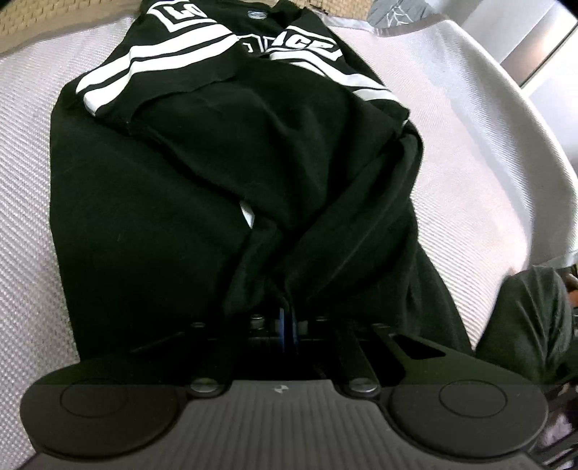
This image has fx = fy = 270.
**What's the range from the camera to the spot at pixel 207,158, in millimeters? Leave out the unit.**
152

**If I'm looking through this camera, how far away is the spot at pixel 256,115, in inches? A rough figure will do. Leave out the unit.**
6

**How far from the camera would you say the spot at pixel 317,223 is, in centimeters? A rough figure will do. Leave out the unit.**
15

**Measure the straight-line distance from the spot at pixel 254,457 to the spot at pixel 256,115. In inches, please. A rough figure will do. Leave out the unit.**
7

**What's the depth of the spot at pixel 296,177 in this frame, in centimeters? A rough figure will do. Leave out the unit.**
15

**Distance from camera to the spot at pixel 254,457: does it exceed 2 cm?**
Yes

